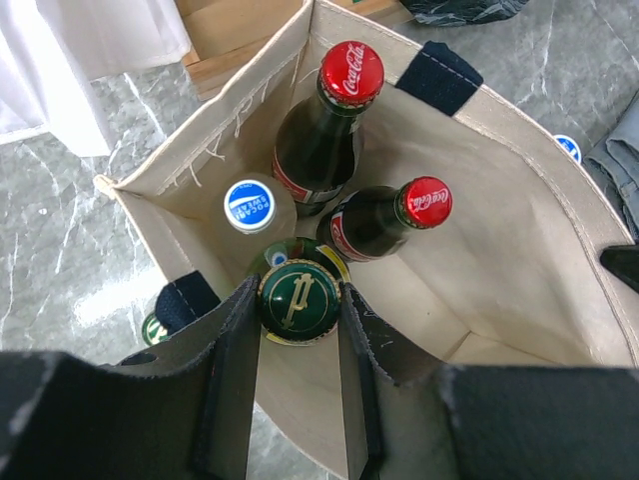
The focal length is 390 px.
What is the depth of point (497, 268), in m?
0.32
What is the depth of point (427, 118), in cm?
23.2
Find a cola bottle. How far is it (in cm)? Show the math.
Location: (371, 222)
Opposite edges: (370, 187), (399, 246)
Size in pixels = sqrt((399 - 370)^2 + (246 - 187)^2) = 66 px
True size ≈ 4.7 cm
Distance = focal length * true size / size in pixels = 390 * 4.7 / 66 = 27.8 cm
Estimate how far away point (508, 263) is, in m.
0.30
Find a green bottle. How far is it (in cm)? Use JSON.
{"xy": [303, 272], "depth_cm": 13.2}
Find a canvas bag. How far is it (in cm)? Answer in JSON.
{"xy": [502, 285], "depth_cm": 33.2}
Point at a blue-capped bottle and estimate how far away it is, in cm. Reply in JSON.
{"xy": [254, 215], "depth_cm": 23.0}
